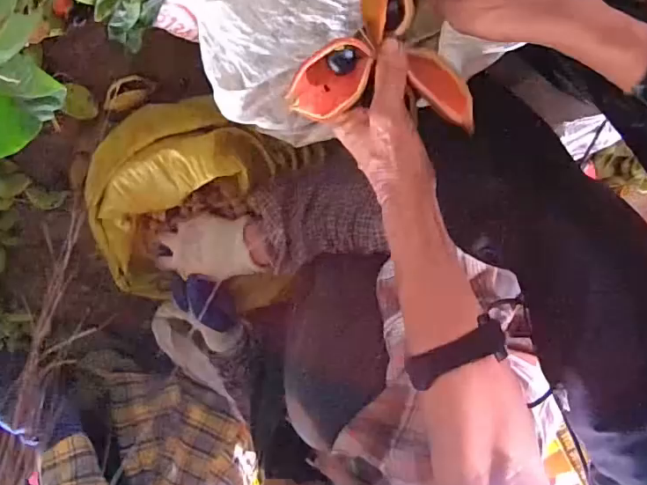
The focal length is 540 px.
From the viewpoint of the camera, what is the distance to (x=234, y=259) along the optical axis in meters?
0.669

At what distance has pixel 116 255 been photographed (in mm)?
874

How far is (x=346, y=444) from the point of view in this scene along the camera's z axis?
51.7 centimetres

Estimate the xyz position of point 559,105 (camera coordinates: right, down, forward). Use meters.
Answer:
(0.271, -0.155, 0.568)

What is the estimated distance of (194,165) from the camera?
2.121 ft

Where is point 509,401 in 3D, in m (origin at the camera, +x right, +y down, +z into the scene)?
(0.122, 0.110, 0.341)

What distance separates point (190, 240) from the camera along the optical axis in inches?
27.71

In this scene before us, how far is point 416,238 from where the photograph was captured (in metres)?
0.373

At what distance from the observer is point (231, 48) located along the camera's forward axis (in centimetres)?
44.4

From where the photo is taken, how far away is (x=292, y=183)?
2.151 feet

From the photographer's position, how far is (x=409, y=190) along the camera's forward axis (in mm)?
371
